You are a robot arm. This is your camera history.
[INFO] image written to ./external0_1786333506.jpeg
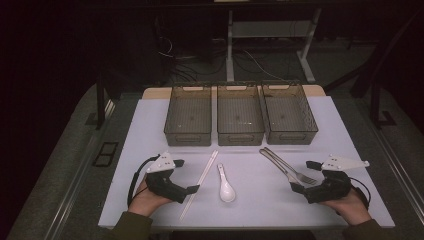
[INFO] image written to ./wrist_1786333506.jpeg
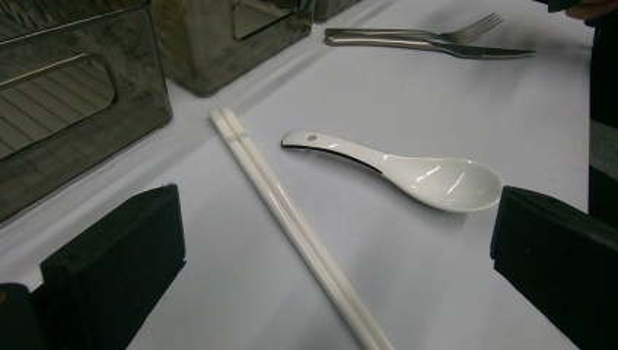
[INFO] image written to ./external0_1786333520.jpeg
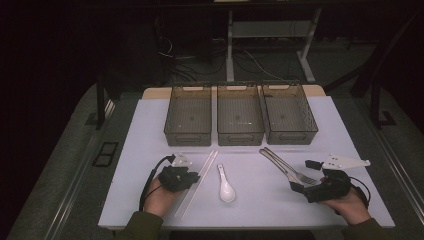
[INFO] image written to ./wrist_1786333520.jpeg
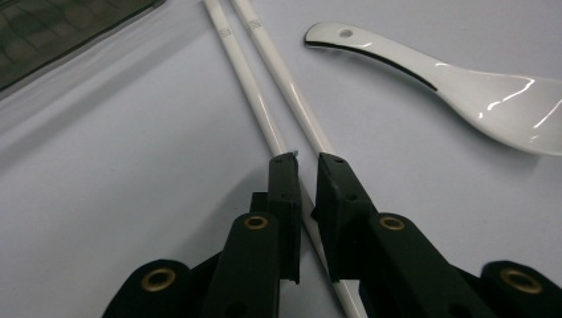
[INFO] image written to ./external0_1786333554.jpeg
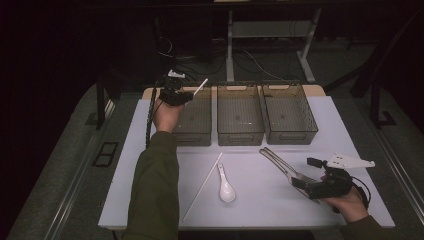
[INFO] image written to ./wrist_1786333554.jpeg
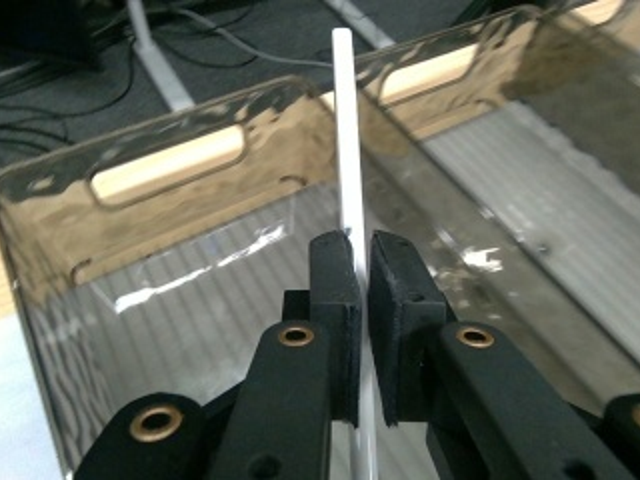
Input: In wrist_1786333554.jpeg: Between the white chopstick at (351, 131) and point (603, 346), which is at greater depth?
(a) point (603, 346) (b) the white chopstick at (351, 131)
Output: a
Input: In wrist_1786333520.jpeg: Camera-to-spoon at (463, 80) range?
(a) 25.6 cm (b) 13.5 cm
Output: b
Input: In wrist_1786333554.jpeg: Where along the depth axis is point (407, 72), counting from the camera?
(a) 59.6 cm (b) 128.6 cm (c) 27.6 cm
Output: c
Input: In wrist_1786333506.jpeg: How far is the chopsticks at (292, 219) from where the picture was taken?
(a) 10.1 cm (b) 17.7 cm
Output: b
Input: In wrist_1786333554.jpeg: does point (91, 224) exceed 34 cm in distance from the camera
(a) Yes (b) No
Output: b
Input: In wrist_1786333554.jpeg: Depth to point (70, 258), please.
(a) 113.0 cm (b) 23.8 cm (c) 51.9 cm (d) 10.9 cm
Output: b
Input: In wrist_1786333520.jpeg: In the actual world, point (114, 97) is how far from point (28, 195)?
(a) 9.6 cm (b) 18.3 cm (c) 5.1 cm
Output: c
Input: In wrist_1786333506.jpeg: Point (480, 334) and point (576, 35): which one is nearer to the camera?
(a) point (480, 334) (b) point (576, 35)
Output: a
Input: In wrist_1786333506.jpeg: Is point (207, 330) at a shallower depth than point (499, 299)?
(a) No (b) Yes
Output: b
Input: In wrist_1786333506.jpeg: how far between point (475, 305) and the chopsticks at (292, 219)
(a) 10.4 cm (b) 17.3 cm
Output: a
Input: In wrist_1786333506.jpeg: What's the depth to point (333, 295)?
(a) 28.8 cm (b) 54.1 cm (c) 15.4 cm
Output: c
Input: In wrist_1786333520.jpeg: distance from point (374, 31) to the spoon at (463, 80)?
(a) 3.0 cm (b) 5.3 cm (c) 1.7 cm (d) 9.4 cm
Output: b
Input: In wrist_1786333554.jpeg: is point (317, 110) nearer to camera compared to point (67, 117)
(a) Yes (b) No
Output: a
